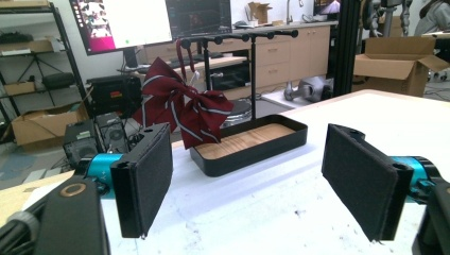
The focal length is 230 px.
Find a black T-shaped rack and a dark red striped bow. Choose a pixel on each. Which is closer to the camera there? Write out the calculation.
Black T-shaped rack: at (249, 36), depth ≈ 37.8 cm
Dark red striped bow: at (183, 106), depth ≈ 33.6 cm
Depths: 33.6 < 37.8
Closer to the camera: dark red striped bow
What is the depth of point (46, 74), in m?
2.563
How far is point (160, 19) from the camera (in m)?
1.637
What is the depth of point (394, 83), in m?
1.753
